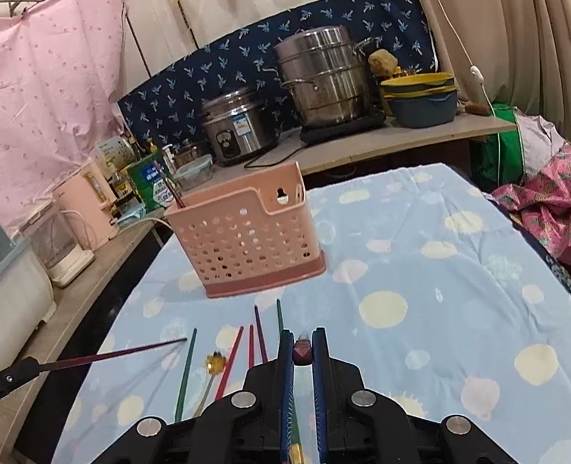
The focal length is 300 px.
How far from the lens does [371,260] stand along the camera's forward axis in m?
0.40

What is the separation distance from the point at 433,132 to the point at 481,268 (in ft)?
1.86

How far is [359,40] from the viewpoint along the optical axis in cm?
107.7

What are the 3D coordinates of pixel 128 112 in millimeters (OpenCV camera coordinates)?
(-789, -615, 1309)

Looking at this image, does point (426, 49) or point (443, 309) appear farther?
point (426, 49)

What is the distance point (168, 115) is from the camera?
132.4 cm

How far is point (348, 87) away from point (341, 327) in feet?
2.62

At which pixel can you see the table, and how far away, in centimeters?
[450,278], 31.5 centimeters

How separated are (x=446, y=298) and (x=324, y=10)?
48.55 inches

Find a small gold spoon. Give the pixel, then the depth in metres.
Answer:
[214,365], 0.325 metres

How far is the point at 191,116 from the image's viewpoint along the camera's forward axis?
4.341 ft

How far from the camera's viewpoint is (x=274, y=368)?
0.284ft

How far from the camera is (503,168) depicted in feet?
2.57

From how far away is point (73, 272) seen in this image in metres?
0.68

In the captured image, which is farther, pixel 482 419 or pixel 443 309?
pixel 443 309

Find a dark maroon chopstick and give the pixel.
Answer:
(121,353)

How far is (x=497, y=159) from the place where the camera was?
789 millimetres

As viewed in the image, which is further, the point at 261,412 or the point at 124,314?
the point at 124,314

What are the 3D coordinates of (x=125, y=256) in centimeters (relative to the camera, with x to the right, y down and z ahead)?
(-39.5, 5.1, 68.1)

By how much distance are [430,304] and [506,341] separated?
0.313ft
